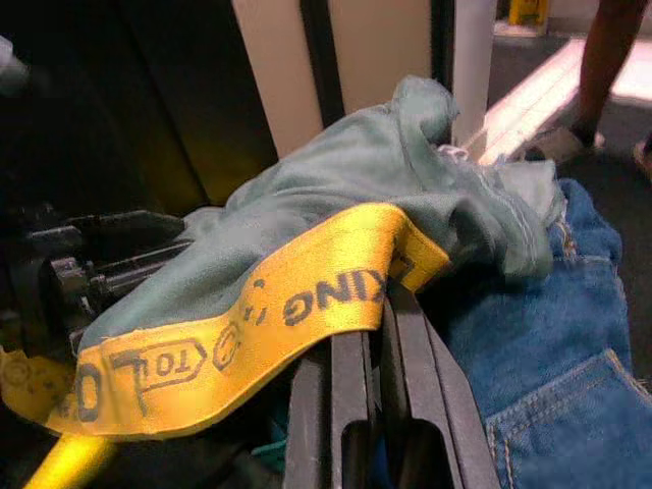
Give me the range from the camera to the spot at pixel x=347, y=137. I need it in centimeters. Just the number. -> 17.7
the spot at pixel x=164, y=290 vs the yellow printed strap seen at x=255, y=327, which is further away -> spot at pixel x=164, y=290
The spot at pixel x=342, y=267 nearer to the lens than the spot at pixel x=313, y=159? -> Yes
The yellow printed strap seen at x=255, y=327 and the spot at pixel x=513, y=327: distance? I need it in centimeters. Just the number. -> 14.1
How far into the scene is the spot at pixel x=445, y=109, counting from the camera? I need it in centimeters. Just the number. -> 16.8
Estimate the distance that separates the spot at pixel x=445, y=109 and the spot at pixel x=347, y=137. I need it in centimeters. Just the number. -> 4.2
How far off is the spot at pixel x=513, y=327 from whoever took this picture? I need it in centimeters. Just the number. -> 19.0
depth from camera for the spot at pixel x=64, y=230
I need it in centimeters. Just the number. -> 17.0
